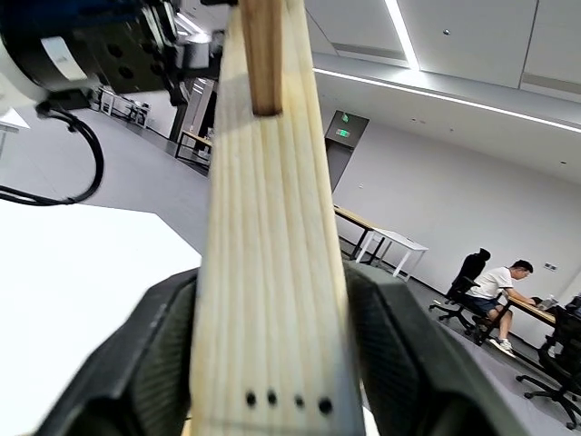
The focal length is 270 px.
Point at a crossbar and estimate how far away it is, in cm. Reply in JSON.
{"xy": [261, 54], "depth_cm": 8.2}
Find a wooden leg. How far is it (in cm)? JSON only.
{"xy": [268, 228], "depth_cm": 8.4}
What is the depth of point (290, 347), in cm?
7.1
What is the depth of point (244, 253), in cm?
8.2
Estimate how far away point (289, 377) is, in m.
0.068
